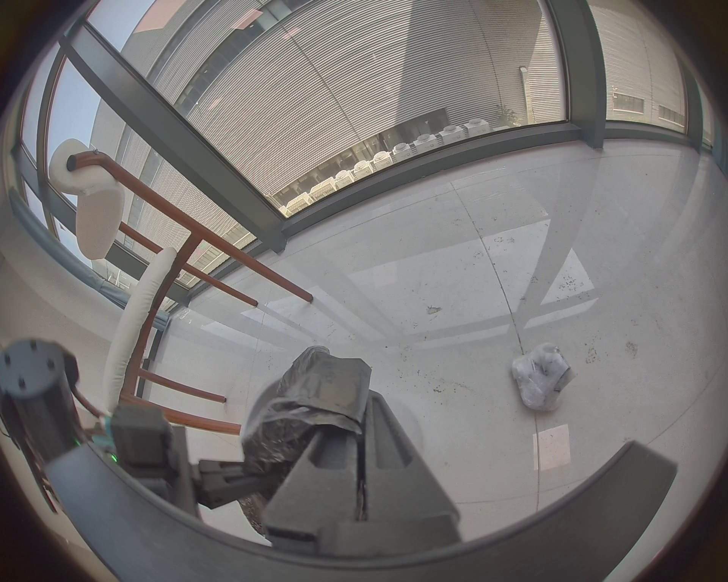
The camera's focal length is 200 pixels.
> Find the depth of the spot at pixel (515, 171). In m, please.
0.470 m
> Need depth of the spot at pixel (379, 315) from the camera. In m, please.
0.486 m
> please estimate depth for the spot at pixel (229, 176)
In m, please.
0.643 m
> From where the camera stands, is the spot at pixel (474, 294) or the spot at pixel (370, 337) closer?
the spot at pixel (474, 294)
